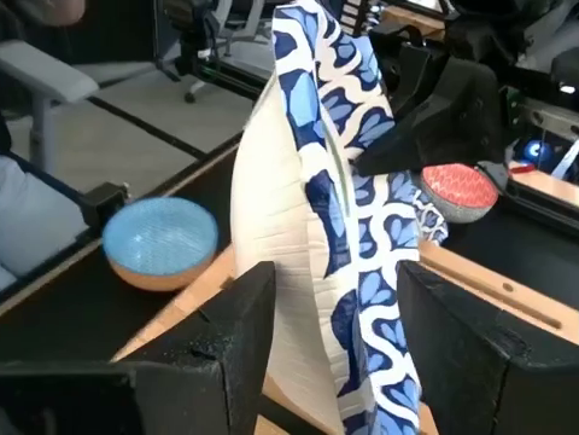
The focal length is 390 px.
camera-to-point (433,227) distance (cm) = 55
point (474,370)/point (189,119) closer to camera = point (474,370)
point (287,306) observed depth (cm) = 12
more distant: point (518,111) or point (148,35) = point (148,35)
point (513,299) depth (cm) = 29
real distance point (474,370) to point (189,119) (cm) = 219
